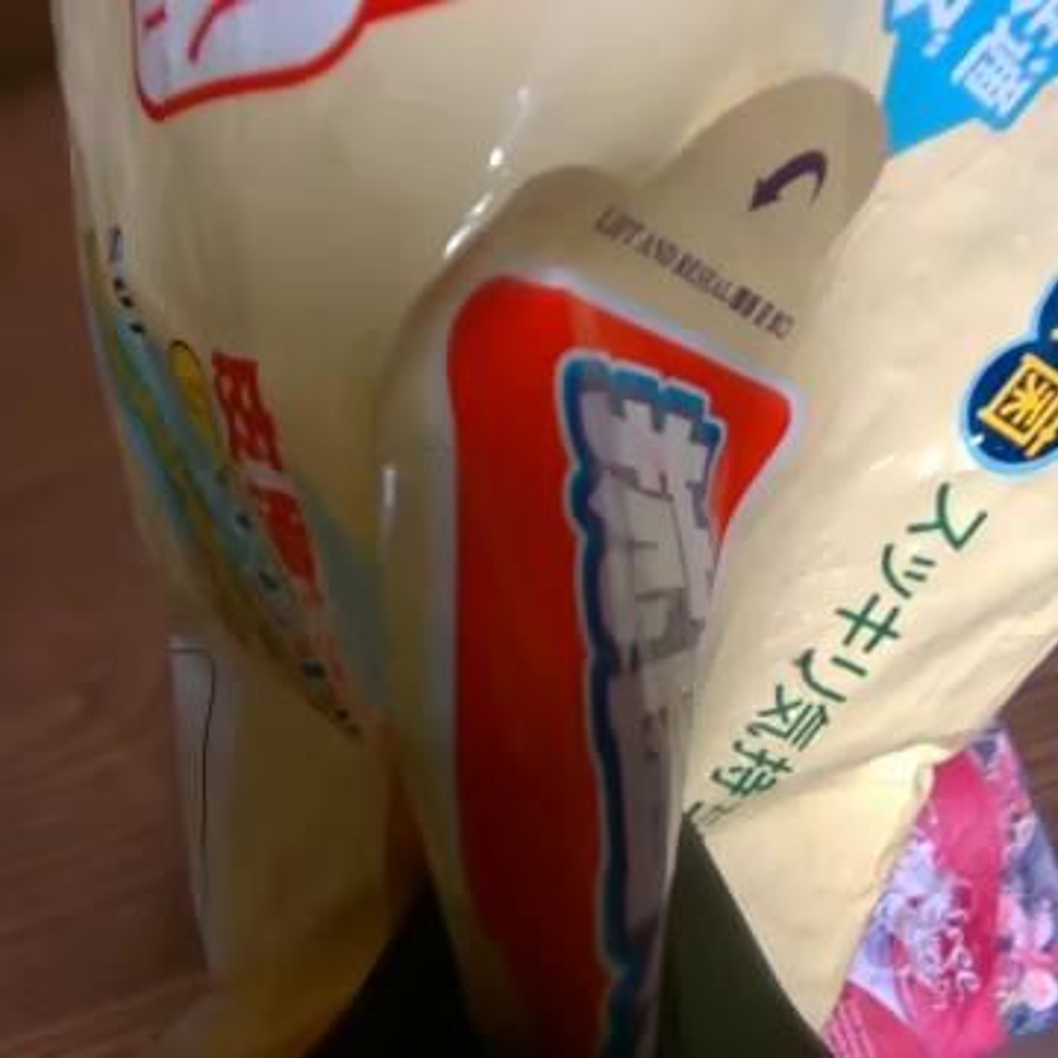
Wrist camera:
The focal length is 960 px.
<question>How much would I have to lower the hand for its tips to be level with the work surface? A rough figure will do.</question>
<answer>The drop is 33 centimeters.</answer>
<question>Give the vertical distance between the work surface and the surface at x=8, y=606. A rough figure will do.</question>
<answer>It's 0 centimeters up.</answer>
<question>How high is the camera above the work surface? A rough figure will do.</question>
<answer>It's 43 centimeters up.</answer>
